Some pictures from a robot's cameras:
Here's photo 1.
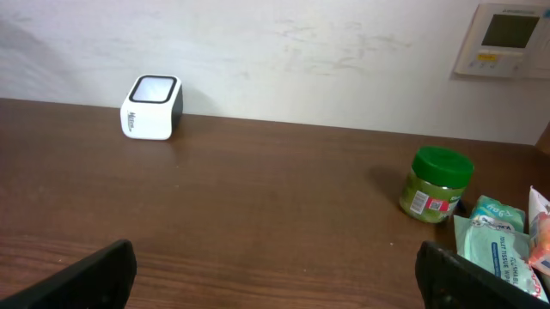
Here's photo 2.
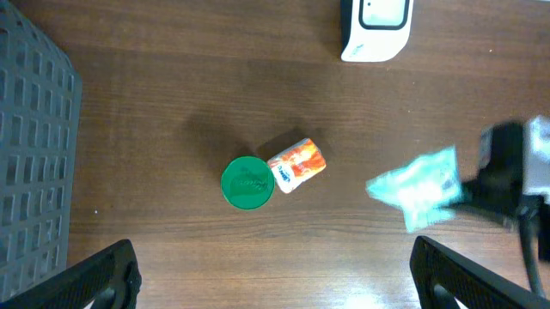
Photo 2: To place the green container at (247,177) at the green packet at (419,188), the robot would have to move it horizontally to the right in the image.
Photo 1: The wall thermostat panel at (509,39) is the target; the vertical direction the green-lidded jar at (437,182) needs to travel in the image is up.
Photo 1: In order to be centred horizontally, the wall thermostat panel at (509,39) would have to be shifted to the left.
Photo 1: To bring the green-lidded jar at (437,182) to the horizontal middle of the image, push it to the left.
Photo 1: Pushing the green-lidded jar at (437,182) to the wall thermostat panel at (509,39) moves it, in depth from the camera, farther
